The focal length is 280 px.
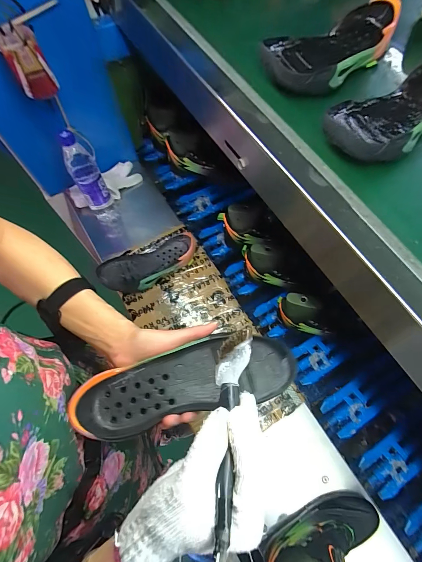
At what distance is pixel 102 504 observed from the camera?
13.16 inches

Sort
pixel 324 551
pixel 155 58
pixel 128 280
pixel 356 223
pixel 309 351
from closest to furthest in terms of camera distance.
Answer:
pixel 356 223 → pixel 324 551 → pixel 155 58 → pixel 309 351 → pixel 128 280

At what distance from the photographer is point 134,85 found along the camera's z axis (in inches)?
33.59

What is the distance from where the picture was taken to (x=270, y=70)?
1.390 ft

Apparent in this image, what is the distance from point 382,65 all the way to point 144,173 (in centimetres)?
66.5

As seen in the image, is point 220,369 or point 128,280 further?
point 128,280

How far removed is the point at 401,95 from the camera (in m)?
0.40

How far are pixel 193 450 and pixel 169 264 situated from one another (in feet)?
1.89

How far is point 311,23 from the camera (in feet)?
2.03

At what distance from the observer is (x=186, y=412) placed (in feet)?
0.99

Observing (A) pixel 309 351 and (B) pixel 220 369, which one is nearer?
(B) pixel 220 369

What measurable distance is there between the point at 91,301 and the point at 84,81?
67.1 centimetres

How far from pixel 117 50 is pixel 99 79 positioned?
88 millimetres

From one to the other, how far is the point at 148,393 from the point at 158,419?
3.3 centimetres

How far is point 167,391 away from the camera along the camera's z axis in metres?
0.32

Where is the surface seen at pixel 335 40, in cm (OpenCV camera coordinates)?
(19.3, -35.6, 47.0)

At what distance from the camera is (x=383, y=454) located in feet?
1.79

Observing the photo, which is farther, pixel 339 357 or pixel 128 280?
pixel 128 280

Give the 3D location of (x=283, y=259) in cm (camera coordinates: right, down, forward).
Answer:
(17.3, -4.3, 66.2)

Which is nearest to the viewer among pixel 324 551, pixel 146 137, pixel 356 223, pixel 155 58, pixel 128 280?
pixel 356 223

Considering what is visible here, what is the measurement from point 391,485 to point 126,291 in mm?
750

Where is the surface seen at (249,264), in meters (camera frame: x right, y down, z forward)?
(0.099, -0.031, 0.703)

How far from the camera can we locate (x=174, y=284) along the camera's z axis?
739 mm
